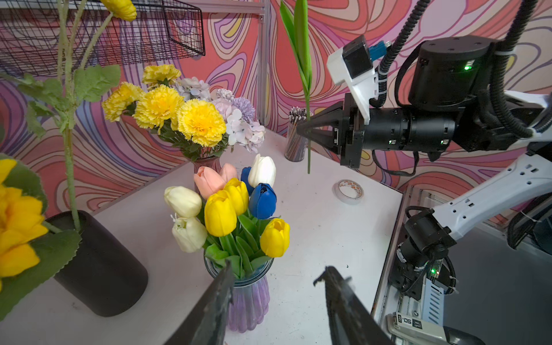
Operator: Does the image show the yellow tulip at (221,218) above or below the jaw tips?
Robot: above
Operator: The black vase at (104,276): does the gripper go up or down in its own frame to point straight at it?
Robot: down
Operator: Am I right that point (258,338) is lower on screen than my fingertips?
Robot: yes
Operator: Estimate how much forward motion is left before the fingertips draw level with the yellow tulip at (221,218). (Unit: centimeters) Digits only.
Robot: 9
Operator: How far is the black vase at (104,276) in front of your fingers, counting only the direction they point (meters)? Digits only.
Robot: 0.15
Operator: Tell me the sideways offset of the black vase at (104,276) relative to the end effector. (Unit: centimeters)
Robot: 29 left
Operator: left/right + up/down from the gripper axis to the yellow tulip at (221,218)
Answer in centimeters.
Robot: 6 left and 4 down
